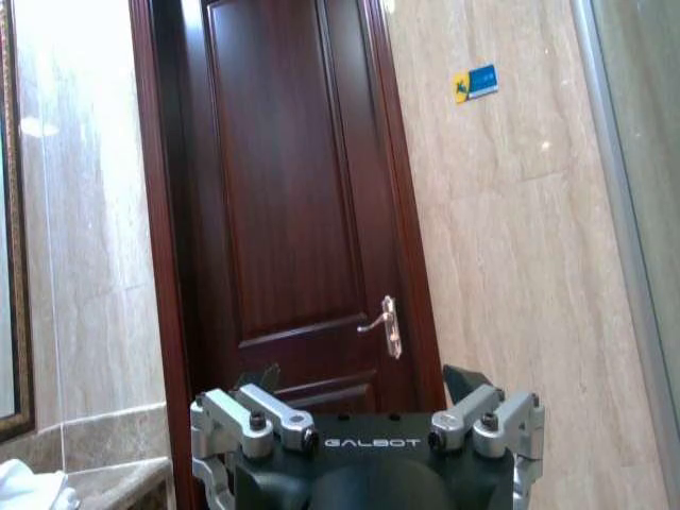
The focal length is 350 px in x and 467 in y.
**Question:** How far is the point at (406,372) from where the picture was taken?
**Answer:** 42.4 inches

**Question:** Can you see the towel? Write 1 for yes and 0 for no.
**Answer:** 1

